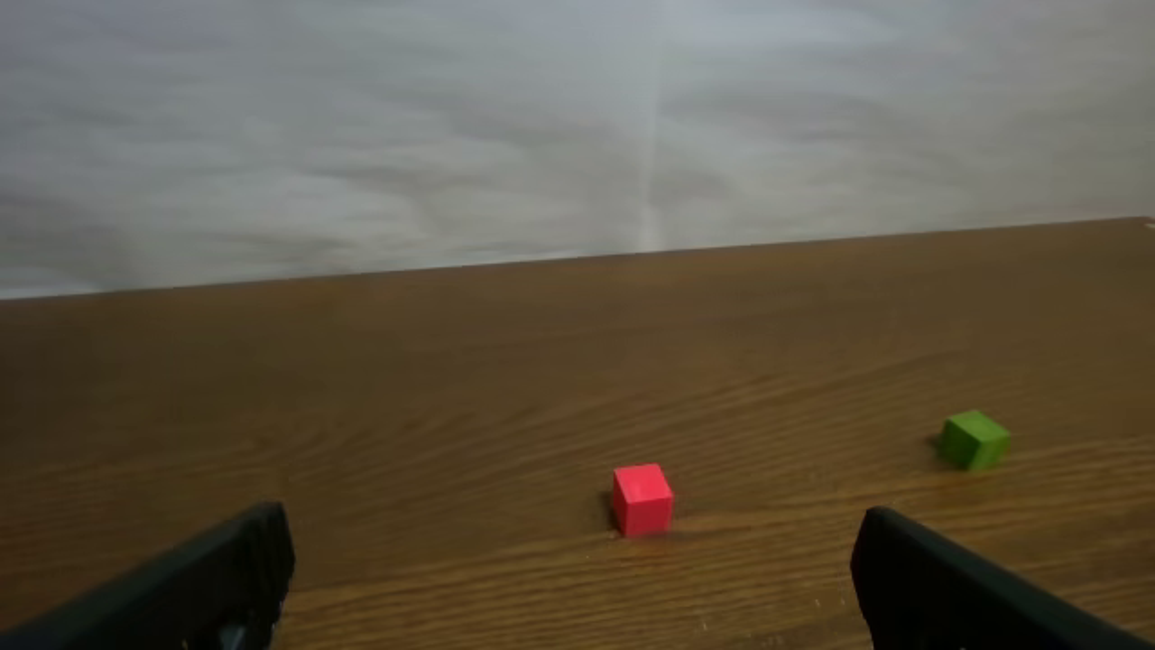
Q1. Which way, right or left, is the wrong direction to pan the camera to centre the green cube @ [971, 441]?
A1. Left.

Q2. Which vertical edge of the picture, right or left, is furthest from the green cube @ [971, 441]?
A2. Left.

